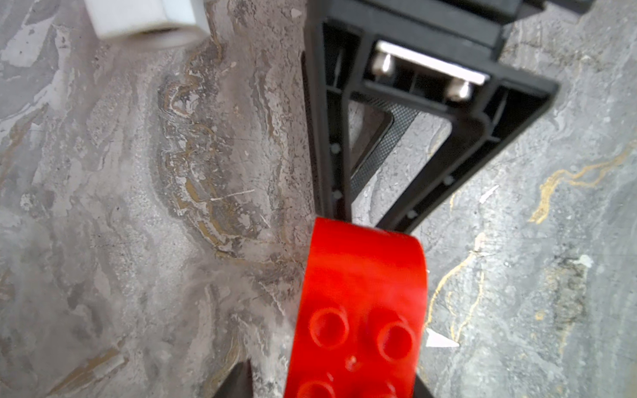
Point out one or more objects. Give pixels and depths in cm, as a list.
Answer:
- rounded red brick [354, 328]: 7.0 cm

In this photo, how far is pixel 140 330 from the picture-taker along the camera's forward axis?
0.166 metres

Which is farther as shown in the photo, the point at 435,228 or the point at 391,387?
the point at 435,228

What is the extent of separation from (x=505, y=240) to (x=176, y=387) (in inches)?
8.03

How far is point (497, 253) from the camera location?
164mm

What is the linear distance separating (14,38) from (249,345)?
220 millimetres

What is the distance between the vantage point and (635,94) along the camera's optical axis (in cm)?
16.8

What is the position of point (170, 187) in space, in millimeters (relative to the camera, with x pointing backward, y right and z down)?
(-170, -86, -6)

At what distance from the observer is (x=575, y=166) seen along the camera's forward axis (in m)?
0.166

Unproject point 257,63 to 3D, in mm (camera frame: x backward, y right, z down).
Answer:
(-173, -36, -74)

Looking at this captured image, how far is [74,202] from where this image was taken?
0.170m

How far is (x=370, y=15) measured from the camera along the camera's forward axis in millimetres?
67

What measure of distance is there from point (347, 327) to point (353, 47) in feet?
0.213

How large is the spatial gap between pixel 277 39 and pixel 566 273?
209 mm

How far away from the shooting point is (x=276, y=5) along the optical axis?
17.4 centimetres

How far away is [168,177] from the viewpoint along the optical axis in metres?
0.170

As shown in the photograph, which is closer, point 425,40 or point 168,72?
point 425,40
